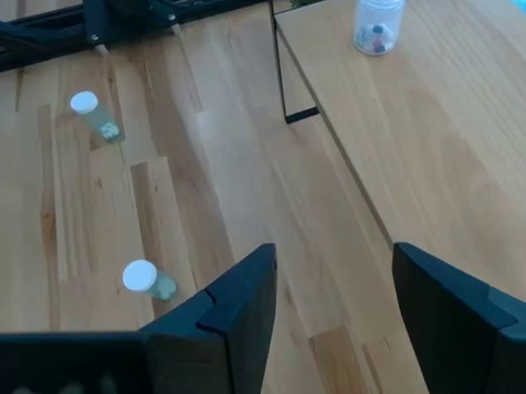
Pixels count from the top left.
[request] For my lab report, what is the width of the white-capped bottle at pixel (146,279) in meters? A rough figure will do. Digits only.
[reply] 0.02
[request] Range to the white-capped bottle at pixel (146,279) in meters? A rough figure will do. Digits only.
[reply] 0.30
